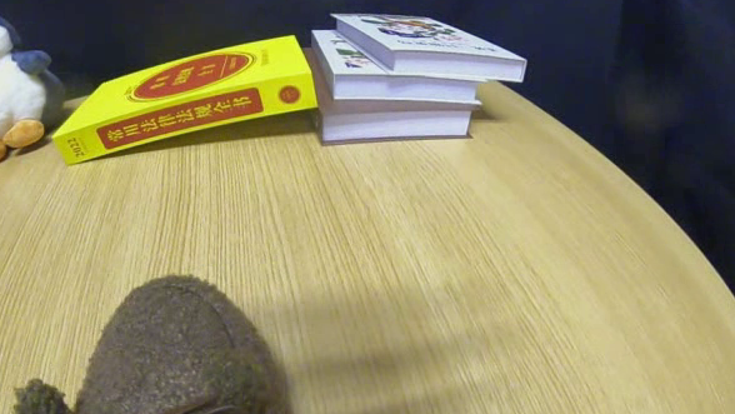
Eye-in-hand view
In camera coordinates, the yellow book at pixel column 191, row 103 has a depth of 13.5 in.
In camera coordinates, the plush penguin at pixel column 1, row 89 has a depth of 12.9 in.
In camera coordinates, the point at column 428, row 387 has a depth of 7.5 in.
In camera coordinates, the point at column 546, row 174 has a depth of 15.5 in.
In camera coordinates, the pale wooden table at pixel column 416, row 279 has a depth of 10.0 in.
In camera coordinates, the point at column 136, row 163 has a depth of 13.4 in.
